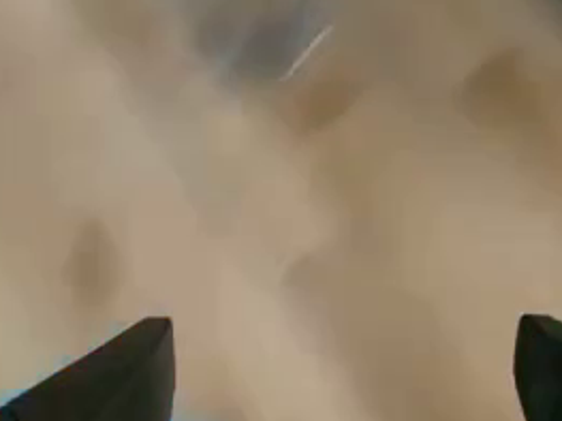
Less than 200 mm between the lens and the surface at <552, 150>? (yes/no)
No.
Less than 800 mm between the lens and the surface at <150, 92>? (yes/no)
Yes.
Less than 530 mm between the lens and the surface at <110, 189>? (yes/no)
Yes.
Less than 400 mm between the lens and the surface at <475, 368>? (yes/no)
Yes.
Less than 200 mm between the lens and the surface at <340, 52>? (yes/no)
No.
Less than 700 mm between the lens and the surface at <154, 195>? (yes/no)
Yes.
